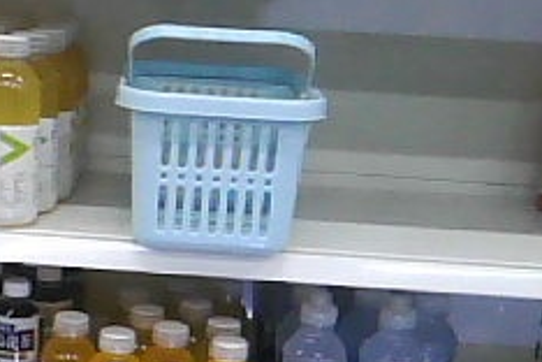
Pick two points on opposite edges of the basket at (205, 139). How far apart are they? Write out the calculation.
Actual size ≈ 16.5 cm
Endpoints: (130, 135), (306, 145)
Apparent size = √((306 - 130)² + (145 - 135)²) = 176 px
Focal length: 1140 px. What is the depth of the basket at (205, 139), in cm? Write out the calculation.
Depth = focal length · actual size / apparent size = 1140 · 16.5 / 176 = 106.9 cm
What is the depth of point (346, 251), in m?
1.150
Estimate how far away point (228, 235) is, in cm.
109.7
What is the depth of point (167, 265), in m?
1.130
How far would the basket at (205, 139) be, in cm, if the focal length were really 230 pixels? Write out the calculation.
Depth = focal length · actual size / apparent size = 230 · 16.5 / 176 = 21.6 cm
